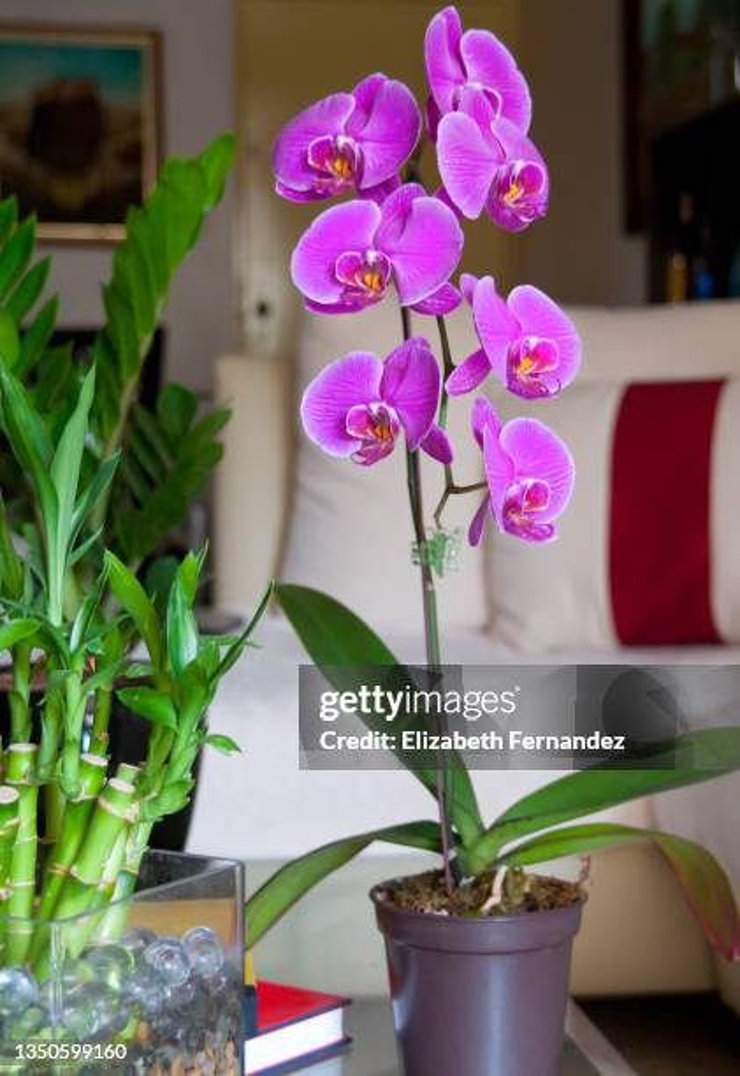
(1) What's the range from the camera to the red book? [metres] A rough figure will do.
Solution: Around 1.6 metres
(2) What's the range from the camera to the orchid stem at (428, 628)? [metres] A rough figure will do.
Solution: Around 1.5 metres
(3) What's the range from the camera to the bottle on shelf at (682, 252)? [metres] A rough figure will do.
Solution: Around 4.5 metres
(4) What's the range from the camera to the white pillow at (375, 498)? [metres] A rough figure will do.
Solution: Around 2.9 metres
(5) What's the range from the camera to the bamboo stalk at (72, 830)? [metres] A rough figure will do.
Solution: Around 1.4 metres
